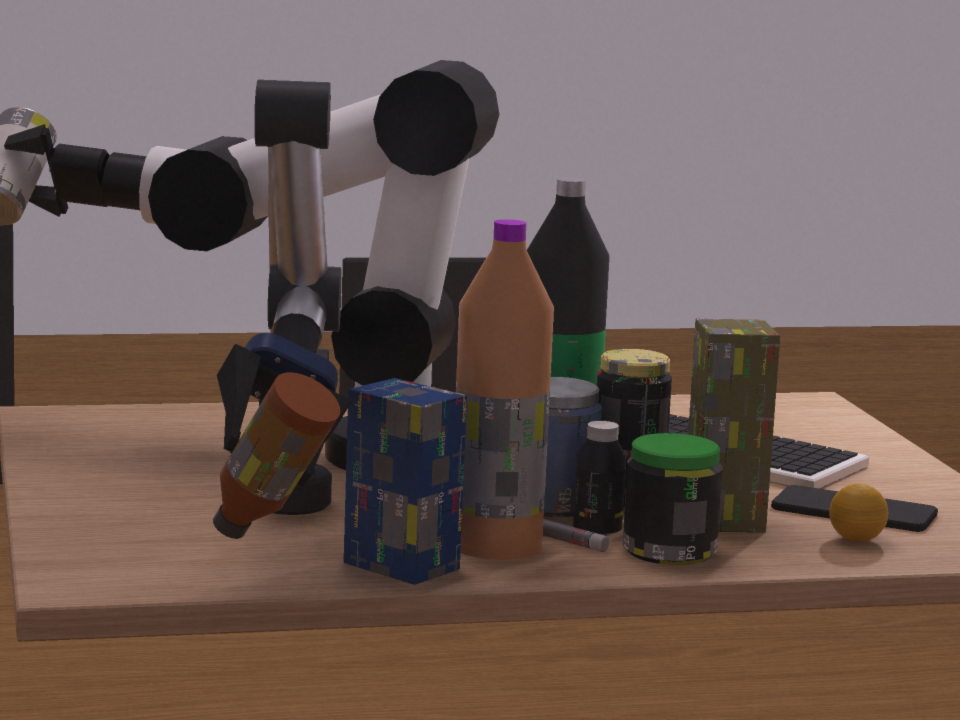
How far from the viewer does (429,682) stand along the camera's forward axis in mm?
4002

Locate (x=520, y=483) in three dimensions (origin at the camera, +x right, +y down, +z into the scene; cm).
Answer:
(3.8, 11.4, 208.4)

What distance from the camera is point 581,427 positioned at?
221.3 cm

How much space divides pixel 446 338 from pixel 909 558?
0.552 meters

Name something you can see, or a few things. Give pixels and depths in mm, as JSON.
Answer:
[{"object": "bottle", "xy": [274, 451], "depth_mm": 1816}, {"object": "box", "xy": [404, 480], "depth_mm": 2003}]

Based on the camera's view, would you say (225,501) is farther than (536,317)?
No

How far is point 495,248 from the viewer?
2064mm

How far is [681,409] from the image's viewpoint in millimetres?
2679

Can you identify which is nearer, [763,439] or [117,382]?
[763,439]

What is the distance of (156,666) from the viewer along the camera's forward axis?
402.4cm

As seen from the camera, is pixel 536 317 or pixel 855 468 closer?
pixel 536 317

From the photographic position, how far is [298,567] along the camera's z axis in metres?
2.050

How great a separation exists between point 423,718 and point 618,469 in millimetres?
1752

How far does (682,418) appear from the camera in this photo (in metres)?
2.569

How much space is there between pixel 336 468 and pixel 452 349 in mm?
2153

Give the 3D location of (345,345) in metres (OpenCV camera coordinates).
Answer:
(-0.140, -0.015, 2.335)

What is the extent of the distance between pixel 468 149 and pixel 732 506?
1.456 feet

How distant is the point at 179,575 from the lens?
2.015 metres
